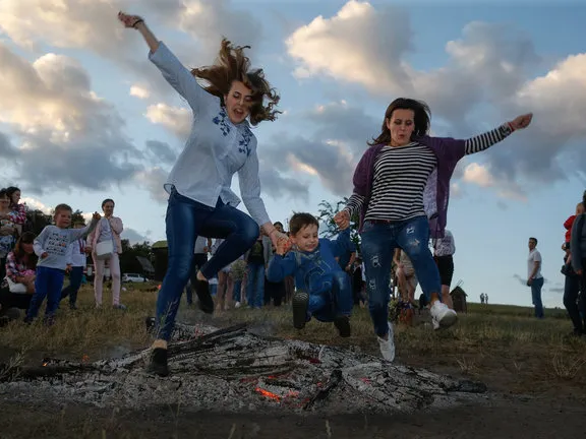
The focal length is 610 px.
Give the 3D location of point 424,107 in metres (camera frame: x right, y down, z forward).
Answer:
(1.24, -1.06, 5.73)

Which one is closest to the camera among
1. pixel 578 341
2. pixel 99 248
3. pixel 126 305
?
pixel 578 341

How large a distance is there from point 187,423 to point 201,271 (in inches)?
67.6

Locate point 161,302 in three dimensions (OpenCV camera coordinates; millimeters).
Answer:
(-967, 609, 4481)

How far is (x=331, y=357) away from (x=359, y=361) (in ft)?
0.91

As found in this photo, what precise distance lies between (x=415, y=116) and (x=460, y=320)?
8486mm

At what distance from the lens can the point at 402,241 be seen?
17.3 ft

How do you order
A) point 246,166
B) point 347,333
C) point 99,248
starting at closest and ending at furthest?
1. point 246,166
2. point 347,333
3. point 99,248

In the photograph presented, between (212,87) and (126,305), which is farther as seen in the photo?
(126,305)

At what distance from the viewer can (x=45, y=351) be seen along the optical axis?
669 cm

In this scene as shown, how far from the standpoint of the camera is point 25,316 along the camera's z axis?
918cm

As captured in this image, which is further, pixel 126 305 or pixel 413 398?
pixel 126 305

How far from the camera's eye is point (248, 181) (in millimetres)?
4966

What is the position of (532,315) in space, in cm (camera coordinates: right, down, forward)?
(906, 364, 2290)

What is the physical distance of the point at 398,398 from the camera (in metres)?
4.42

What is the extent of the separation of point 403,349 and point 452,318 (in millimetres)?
2637

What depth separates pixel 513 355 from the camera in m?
6.86

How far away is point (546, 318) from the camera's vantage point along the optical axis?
57.5 ft

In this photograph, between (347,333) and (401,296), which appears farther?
(401,296)

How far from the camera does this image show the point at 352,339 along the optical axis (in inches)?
314

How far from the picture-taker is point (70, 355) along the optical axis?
256 inches

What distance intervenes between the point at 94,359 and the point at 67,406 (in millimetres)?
2305

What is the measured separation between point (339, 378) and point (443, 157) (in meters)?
2.25
